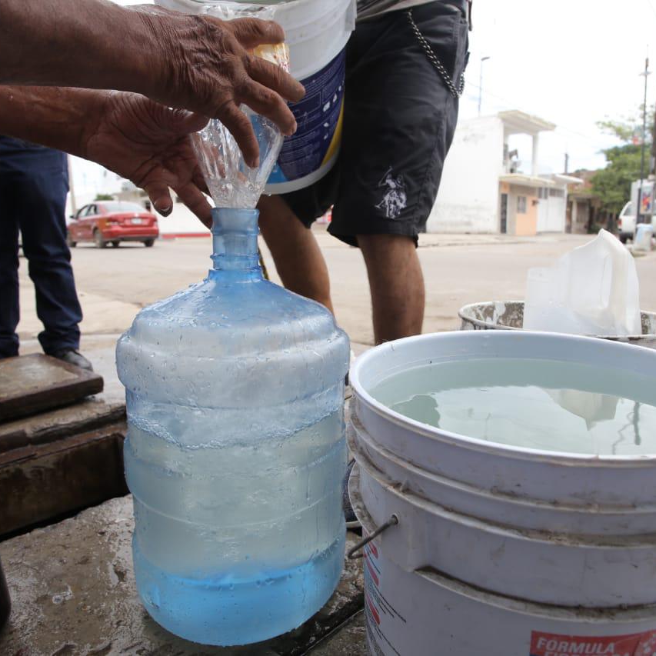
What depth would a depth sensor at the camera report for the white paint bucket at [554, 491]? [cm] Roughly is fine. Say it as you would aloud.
Forty-seven centimetres.

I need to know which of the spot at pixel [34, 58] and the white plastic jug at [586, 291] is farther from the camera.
The white plastic jug at [586, 291].

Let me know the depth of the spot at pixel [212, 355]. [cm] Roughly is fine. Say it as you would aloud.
Seventy-nine centimetres.

